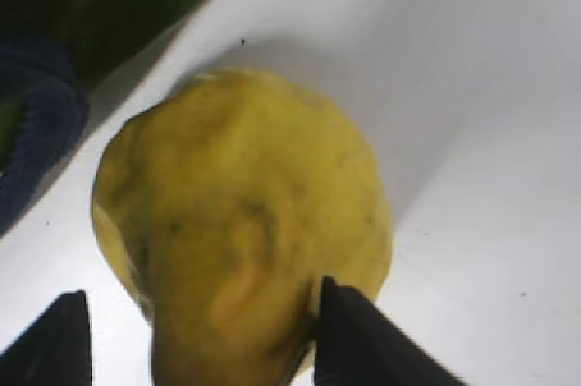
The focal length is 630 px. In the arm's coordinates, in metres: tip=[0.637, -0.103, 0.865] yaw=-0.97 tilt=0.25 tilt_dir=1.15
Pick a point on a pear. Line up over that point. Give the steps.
Pear: at (239, 266)
Spot straight below the gripper: (204, 334)
Gap right in the picture: about 0.007 m
Gap up in the picture: about 0.015 m
Picture right, in the arm's axes = (cos(yaw), sin(yaw)) = (cos(-0.97), sin(-0.97)) = (0.565, -0.825)
Picture up, in the arm's axes = (-sin(yaw), cos(yaw)) = (0.825, 0.565)
Move = gap right * picture right + gap up * picture up = 0.007 * (0.565, -0.825) + 0.015 * (0.825, 0.565) = (0.016, 0.003) m
Target = tip + move = (0.637, -0.103) + (0.016, 0.003) = (0.653, -0.100) m
Distance to move = sqrt(0.016^2 + 0.003^2) = 0.016 m
Lined up before the move (within 0.02 m)? 0.016 < 0.02, so yes
